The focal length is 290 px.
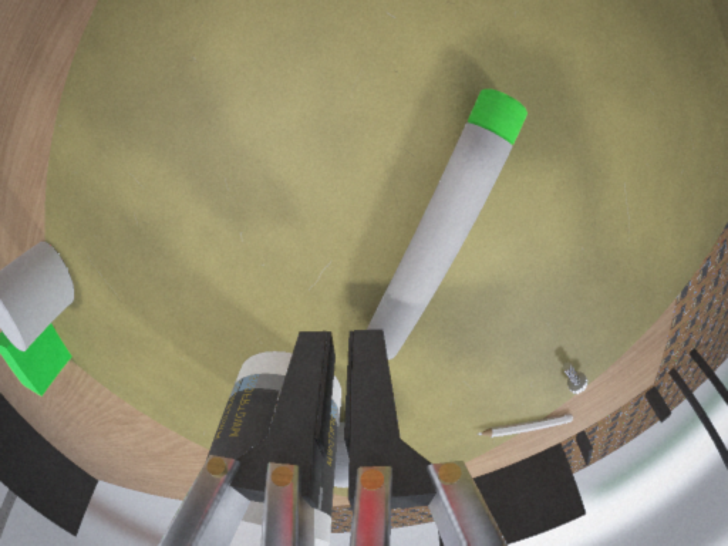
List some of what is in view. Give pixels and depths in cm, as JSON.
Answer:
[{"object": "marker", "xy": [450, 213], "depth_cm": 8.6}, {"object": "cylinder", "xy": [46, 293], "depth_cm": 9.8}, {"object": "bolt", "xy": [576, 381], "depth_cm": 14.1}, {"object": "cube", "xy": [51, 357], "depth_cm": 13.9}, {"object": "pencil", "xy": [526, 425], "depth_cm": 17.4}]

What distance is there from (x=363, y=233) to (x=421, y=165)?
3.3 cm

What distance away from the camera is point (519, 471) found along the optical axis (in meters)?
1.177

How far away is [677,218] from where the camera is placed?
9.4cm

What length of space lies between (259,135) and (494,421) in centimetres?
21.8

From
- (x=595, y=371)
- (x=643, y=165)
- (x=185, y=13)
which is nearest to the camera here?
(x=185, y=13)

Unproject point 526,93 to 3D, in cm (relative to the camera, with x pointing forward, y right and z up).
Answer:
(7.8, 5.7, 6.4)

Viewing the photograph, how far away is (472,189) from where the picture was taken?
0.081 meters

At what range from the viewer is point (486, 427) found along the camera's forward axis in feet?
0.586

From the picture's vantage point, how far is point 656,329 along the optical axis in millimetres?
137

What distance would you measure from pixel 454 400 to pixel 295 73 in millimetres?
181

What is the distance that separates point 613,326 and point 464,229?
0.454ft

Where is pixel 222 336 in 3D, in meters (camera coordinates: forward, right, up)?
(0.135, -0.073, -0.033)

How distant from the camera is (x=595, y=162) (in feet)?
0.288

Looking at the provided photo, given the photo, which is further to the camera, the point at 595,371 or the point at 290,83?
the point at 595,371

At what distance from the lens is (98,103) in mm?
74

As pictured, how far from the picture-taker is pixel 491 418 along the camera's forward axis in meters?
0.173

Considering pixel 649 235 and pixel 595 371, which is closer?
pixel 649 235
